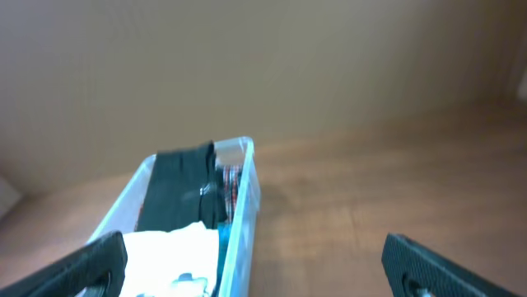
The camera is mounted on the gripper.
What is the forward (approach-axis) distance from the jaw tips to the black garment at column 184, row 199? (in inches) Number only.
Answer:
13.1
Say whether the black garment at column 184, row 199 is left of the gripper.
Answer:
yep
